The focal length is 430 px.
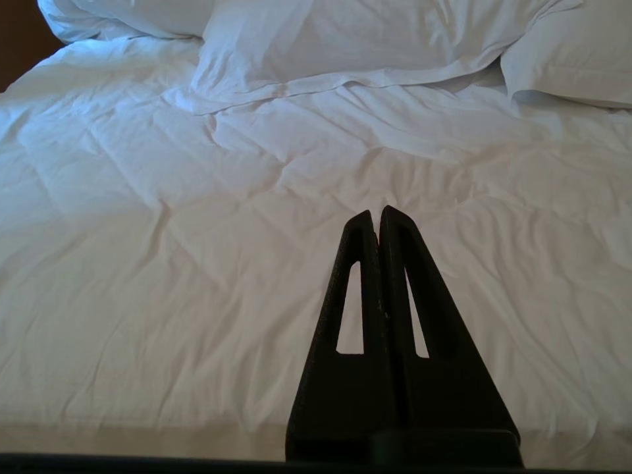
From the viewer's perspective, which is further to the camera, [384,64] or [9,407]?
[384,64]

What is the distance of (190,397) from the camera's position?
0.43 meters

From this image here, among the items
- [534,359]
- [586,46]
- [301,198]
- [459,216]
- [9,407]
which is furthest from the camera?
[586,46]

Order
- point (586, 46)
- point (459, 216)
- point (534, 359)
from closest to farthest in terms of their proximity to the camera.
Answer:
point (534, 359)
point (459, 216)
point (586, 46)

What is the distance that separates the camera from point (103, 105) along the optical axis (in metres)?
0.87

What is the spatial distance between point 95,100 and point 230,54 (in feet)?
0.97

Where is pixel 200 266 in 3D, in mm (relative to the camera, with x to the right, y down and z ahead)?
(-143, 37, 533)

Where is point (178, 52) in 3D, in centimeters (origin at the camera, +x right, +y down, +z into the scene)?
(-33.6, -45.4, 105.8)

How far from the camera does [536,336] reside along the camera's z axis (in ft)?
1.42

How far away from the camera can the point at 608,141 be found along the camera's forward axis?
678 mm

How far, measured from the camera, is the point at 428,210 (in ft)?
1.94

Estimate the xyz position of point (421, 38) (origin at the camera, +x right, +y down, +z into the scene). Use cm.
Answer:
(21.0, -39.5, 83.1)

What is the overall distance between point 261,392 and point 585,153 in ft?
2.02

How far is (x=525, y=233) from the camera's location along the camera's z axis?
0.54 meters

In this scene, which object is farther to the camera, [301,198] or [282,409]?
[301,198]

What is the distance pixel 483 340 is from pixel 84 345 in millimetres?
429

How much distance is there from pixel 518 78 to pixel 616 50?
0.17m

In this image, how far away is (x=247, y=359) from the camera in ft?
1.46

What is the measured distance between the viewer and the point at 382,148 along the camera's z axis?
70.8 cm

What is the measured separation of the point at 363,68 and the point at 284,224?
458 mm

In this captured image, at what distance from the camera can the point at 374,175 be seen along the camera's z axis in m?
0.65

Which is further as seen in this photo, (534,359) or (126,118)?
(126,118)

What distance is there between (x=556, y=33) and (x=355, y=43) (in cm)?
36.8
